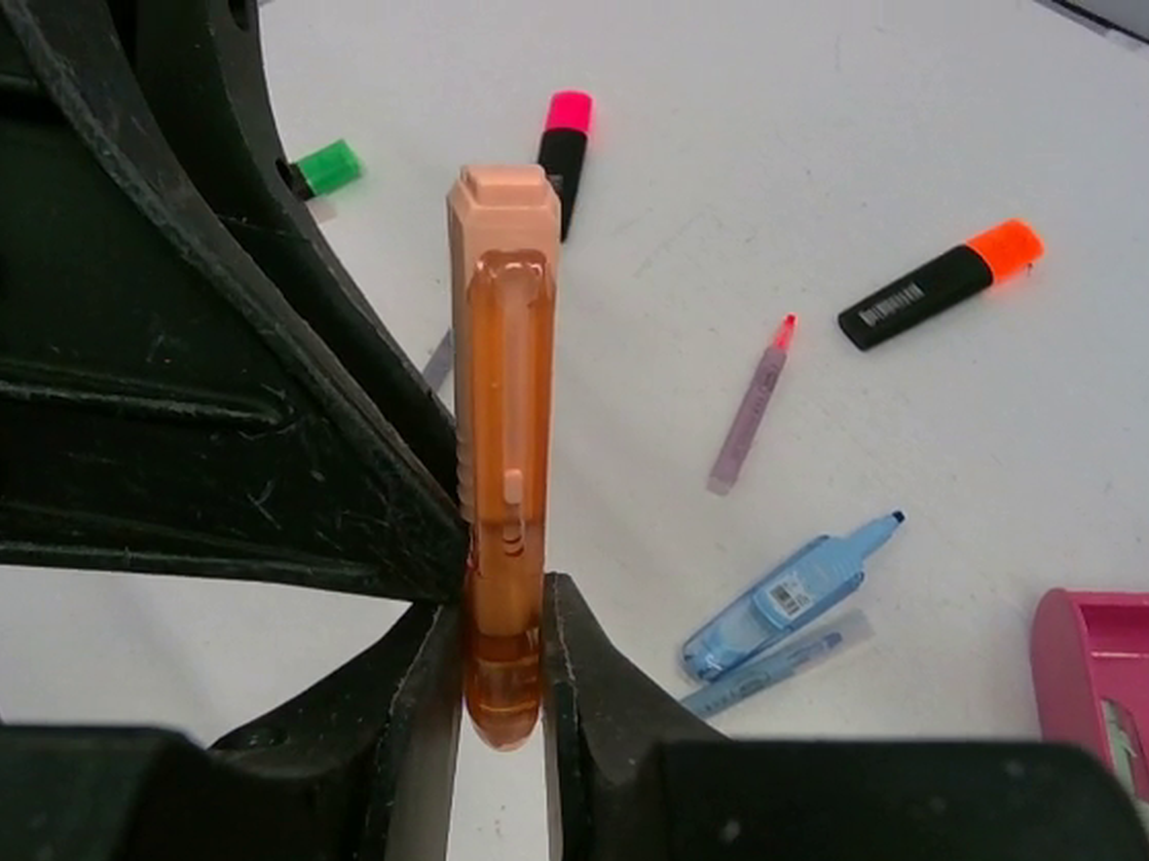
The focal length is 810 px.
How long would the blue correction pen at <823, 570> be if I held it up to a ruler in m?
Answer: 0.116 metres
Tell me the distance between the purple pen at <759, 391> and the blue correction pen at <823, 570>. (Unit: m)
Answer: 0.095 metres
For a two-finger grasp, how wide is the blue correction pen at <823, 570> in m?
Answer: 0.026 metres
